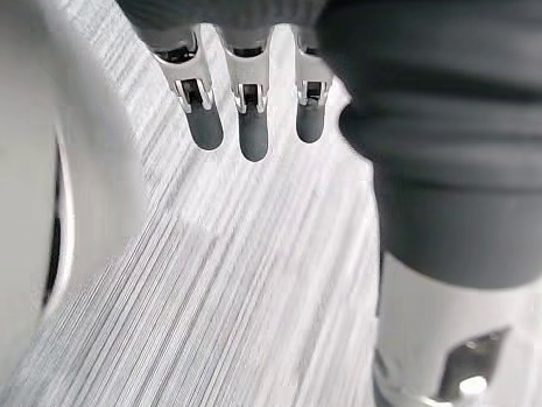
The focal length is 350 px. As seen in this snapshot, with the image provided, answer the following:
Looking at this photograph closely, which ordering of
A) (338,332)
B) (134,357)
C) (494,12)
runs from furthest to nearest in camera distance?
(338,332), (134,357), (494,12)

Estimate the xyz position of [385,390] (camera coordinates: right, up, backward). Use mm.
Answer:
(25, -41, -77)

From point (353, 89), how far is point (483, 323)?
0.046m

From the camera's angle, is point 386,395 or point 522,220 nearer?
point 522,220

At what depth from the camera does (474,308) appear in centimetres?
6.1

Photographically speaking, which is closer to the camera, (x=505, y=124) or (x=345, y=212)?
(x=505, y=124)

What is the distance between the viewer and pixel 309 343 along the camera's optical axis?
0.700m

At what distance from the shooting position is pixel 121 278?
50.2 centimetres

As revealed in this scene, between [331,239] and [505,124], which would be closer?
[505,124]

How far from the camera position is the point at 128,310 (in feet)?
1.658

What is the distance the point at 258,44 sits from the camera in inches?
5.01

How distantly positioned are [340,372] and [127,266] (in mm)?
505

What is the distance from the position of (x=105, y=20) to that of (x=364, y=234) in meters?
0.645

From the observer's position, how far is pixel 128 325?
0.504m

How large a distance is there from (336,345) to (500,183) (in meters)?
0.760

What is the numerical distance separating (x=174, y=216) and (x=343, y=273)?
1.314 feet

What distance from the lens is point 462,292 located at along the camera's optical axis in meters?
0.062

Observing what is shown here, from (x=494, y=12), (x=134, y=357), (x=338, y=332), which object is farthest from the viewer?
(x=338, y=332)

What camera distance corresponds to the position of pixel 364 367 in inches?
31.03

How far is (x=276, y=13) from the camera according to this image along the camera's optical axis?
7.5cm

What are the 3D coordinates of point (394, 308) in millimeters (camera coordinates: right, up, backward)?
(25, -21, -70)

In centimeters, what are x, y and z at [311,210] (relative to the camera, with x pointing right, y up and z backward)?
(8.5, -1.3, -72.4)

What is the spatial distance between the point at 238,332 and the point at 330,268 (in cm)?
24.6
